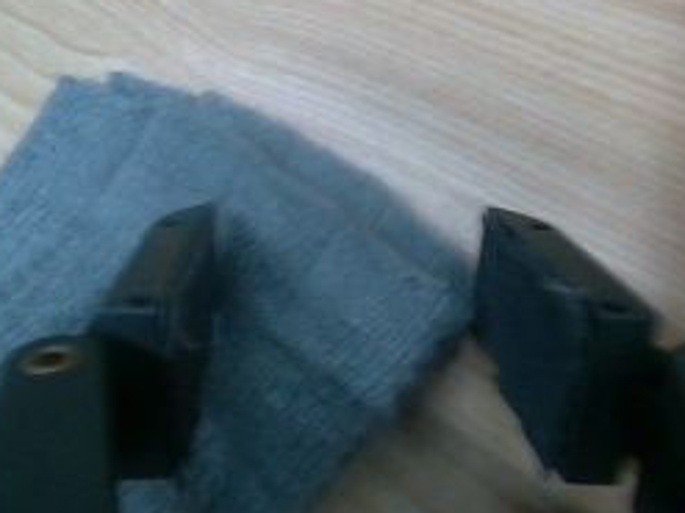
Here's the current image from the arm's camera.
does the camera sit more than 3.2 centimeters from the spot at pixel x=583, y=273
Yes.
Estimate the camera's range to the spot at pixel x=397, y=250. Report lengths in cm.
10
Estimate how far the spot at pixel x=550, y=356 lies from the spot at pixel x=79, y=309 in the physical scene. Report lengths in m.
0.07
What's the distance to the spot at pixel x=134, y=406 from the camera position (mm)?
67
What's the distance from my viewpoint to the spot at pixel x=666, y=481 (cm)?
6
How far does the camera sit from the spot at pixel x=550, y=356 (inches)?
3
